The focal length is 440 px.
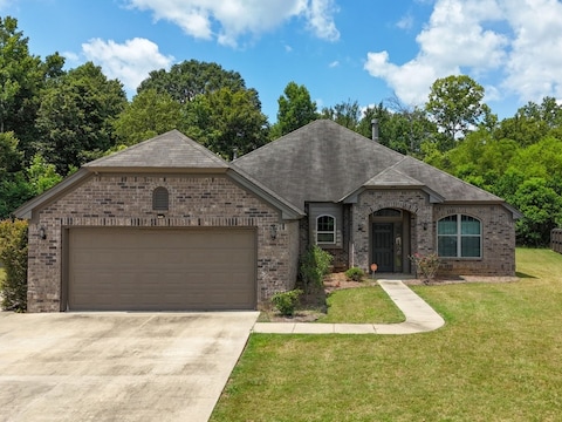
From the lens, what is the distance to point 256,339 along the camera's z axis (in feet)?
30.1

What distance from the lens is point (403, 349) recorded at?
8275mm

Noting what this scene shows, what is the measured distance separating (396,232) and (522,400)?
12564 mm

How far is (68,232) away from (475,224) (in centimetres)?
1485

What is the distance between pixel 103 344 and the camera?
30.3ft

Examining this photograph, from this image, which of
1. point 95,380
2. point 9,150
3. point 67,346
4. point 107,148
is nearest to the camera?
point 95,380

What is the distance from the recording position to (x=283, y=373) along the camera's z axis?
720cm

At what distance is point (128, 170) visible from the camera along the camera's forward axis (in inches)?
477

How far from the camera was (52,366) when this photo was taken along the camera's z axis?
7.94m

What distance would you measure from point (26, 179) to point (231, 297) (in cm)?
2877

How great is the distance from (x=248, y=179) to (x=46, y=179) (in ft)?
78.0

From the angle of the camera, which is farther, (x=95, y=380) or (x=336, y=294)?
(x=336, y=294)

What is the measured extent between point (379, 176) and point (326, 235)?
3646 millimetres

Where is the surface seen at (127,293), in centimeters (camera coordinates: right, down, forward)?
(-417, 225, 1235)

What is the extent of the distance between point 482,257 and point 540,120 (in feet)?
159

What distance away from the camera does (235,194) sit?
1214 cm

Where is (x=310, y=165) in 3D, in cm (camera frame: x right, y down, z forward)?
(146, -216, 2090)

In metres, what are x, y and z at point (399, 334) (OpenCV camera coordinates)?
(2.58, 2.68, 9.29)

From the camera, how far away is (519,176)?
3321 centimetres

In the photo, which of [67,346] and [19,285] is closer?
[67,346]

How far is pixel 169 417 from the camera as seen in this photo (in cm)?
574

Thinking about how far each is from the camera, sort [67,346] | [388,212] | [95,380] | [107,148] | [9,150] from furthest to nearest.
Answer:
[107,148], [9,150], [388,212], [67,346], [95,380]

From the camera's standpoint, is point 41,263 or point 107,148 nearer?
point 41,263
